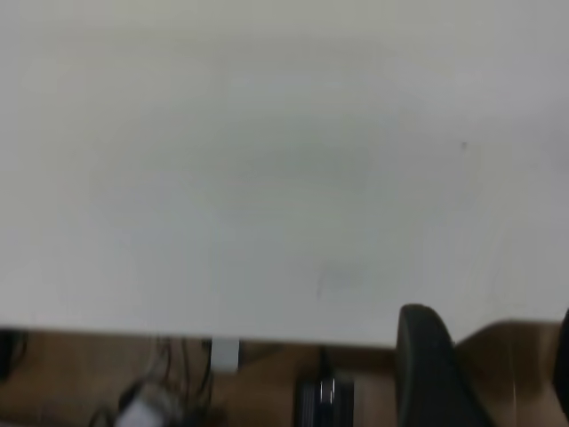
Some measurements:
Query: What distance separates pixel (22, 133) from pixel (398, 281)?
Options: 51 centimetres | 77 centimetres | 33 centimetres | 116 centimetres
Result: 33 centimetres
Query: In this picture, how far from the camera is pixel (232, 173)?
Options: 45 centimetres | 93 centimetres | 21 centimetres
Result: 45 centimetres
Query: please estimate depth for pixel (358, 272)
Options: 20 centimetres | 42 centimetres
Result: 42 centimetres
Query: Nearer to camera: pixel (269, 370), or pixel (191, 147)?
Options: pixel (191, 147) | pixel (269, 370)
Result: pixel (191, 147)
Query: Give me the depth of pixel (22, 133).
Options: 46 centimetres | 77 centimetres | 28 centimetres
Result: 46 centimetres
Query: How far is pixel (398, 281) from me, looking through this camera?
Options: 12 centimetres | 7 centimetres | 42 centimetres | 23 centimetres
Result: 42 centimetres
